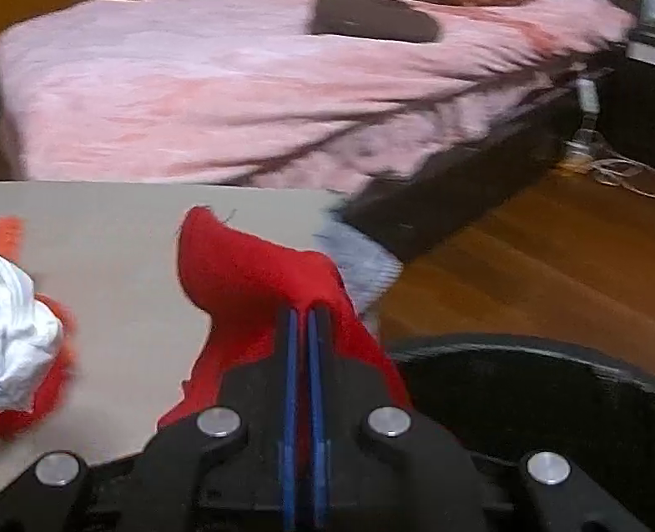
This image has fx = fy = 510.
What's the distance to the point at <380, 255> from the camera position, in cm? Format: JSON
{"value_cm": 62.5}
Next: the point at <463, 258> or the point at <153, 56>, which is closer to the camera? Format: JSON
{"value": "point at <153, 56>"}
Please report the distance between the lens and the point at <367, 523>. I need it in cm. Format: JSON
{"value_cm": 7.1}
